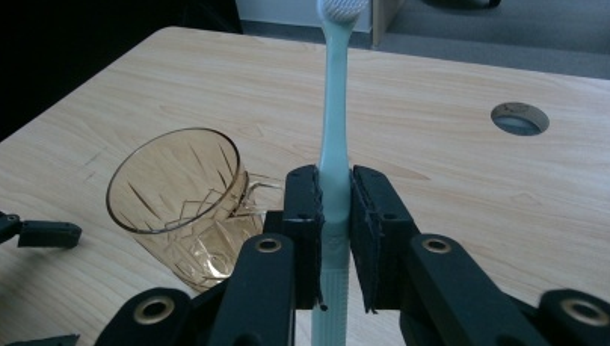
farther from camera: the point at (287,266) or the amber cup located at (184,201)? The amber cup located at (184,201).
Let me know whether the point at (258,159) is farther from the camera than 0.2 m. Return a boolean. True
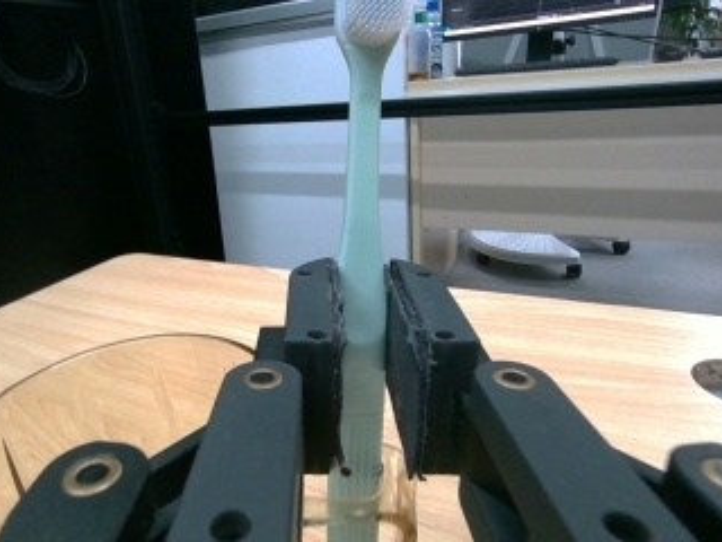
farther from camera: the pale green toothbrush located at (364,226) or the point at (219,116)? The point at (219,116).
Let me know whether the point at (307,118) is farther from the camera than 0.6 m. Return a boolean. True
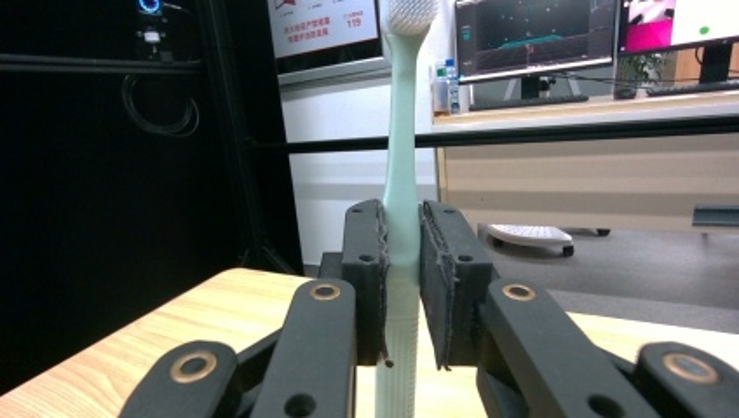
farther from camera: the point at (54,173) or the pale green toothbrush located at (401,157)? The point at (54,173).
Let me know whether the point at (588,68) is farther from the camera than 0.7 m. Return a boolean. True
